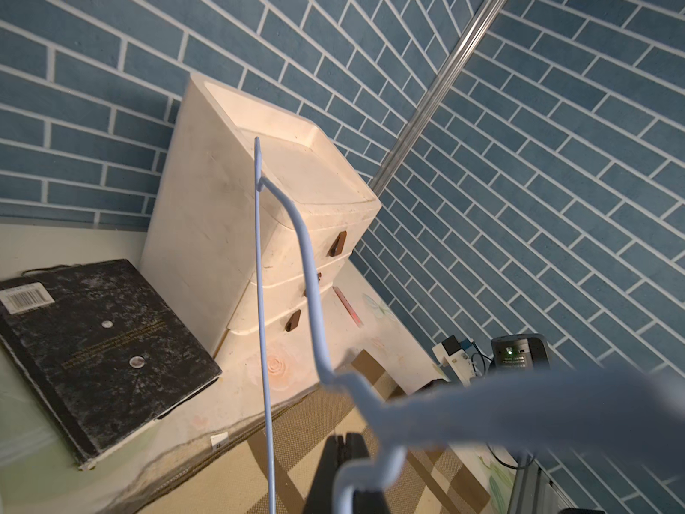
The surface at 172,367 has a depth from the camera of 34 centimeters.
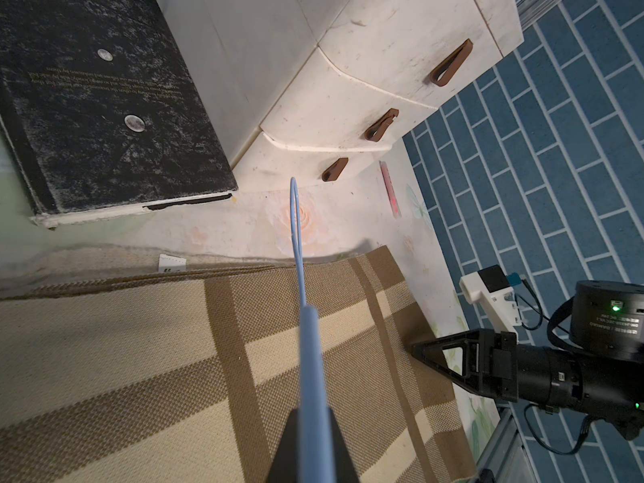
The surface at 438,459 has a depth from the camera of 32 centimeters.
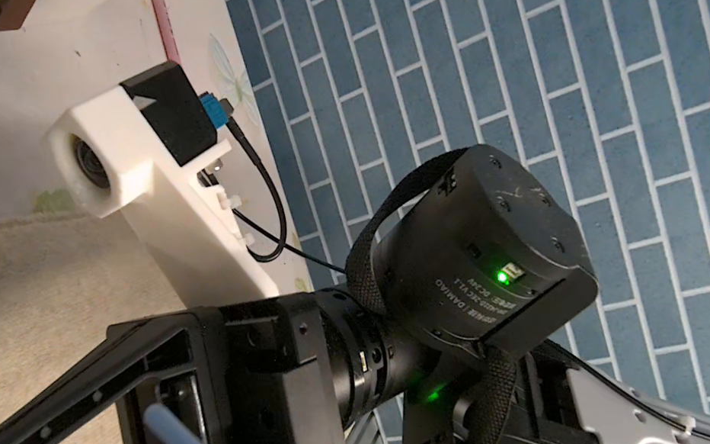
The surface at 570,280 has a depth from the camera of 19 centimeters.
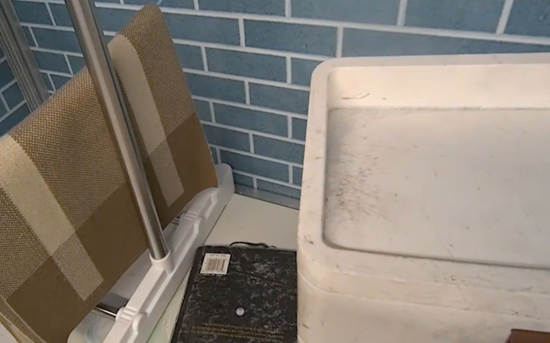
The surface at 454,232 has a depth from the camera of 30 centimeters.
